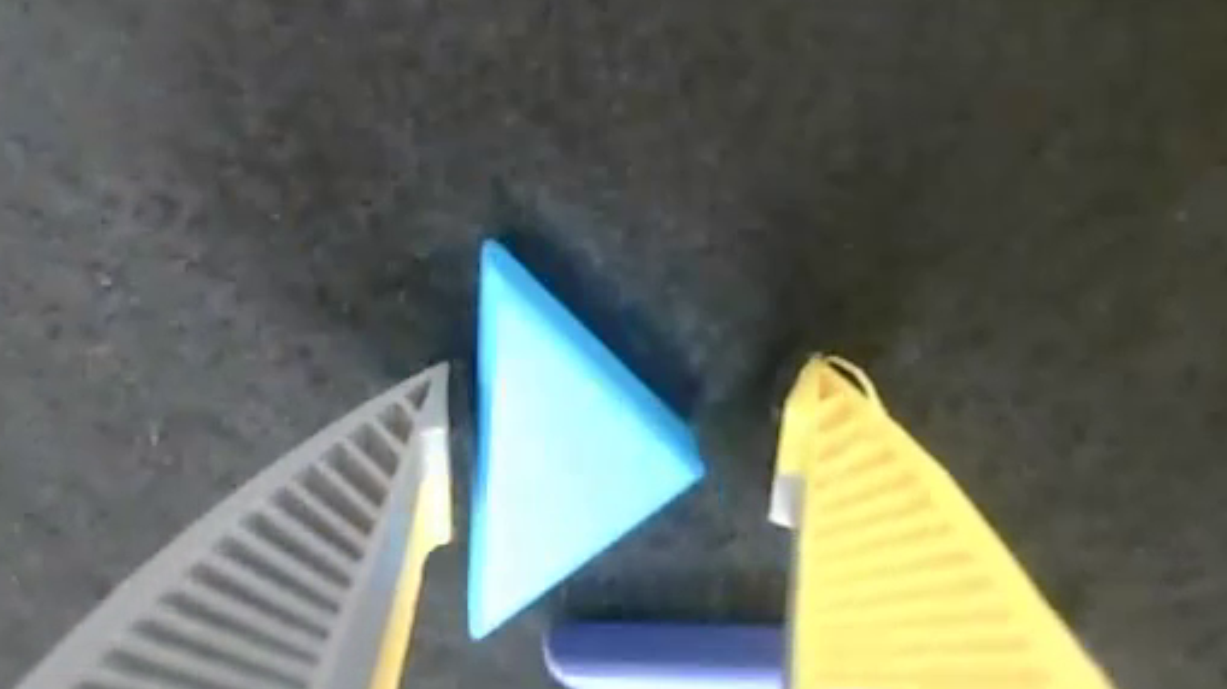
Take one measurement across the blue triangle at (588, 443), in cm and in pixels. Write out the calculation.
Real size ≈ 2.2 cm
Endpoints: (481, 439), (695, 447)
Size in the image = √((695 − 481)² + (447 − 439)²) = 214 px
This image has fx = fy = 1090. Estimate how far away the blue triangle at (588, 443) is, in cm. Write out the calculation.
Depth = focal length × real size ÷ size in the image = 1090 × 2.2 ÷ 214 = 11.2 cm
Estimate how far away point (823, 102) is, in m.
0.102
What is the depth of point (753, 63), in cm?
10.1
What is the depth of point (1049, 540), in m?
0.122
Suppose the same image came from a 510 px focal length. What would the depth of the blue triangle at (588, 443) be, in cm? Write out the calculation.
Depth = focal length × real size ÷ size in the image = 510 × 2.2 ÷ 214 = 5.2 cm
